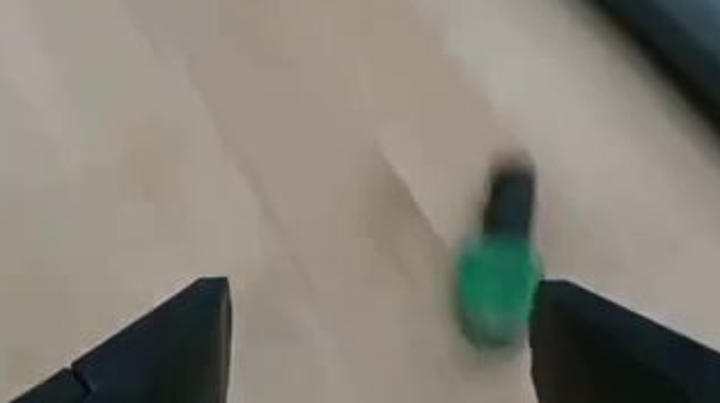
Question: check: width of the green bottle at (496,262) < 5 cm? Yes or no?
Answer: Yes.

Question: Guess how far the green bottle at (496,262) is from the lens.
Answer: 22.2 cm.

